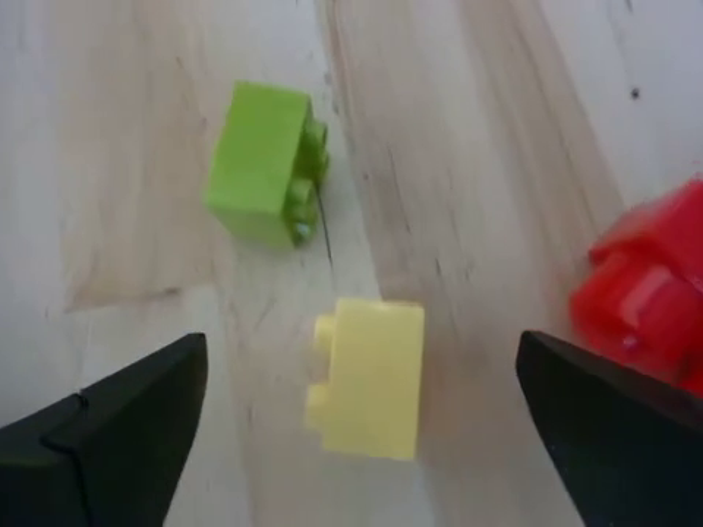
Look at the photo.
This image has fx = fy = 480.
depth from camera for the point at (110,477)
Report lengths in mm. No need to be exact. Reply in plain English.
I'd estimate 65 millimetres.

what is distance of the point at (532,369) to the camera
Report lengths in mm. No need to be exact. Reply in plain English.
Around 102 millimetres.

Which object has the greater depth, the point at (699,340) or the point at (210,271)? Reply in plain English.
Probably the point at (210,271).

